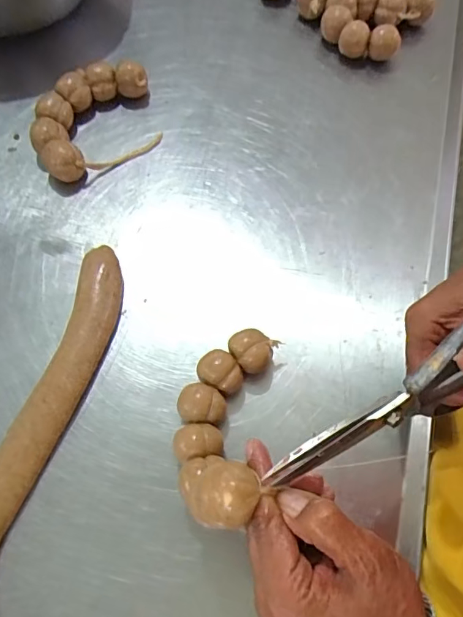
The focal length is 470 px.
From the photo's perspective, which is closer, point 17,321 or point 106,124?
point 17,321

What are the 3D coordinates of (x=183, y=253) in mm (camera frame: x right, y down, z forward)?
(-46, -52, 447)

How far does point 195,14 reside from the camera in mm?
570

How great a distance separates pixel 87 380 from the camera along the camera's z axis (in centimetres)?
38.5

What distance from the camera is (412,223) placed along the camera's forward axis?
1.511 feet

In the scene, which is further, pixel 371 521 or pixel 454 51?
pixel 454 51

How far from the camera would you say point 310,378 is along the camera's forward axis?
399mm

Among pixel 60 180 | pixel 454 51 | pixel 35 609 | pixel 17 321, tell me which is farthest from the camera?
pixel 454 51

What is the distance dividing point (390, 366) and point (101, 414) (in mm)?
248

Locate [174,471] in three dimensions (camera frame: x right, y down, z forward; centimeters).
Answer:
(-4.5, 12.8, 36.8)

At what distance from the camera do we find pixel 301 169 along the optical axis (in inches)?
19.02

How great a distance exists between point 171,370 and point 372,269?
209mm

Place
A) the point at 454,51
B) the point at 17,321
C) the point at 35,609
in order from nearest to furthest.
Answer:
the point at 35,609 → the point at 17,321 → the point at 454,51

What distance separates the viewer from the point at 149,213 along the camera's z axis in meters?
0.454

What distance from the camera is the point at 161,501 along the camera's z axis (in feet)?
1.181

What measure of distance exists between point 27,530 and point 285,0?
632 millimetres

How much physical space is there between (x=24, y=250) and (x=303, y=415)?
29.8cm

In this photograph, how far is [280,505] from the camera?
0.260m

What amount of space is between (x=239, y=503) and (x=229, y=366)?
0.440 ft

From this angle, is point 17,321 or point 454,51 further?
point 454,51

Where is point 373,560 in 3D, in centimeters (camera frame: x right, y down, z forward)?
(7.2, 12.7, 23.6)

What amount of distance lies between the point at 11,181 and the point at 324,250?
32.2 cm

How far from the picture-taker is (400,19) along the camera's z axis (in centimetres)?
54.9
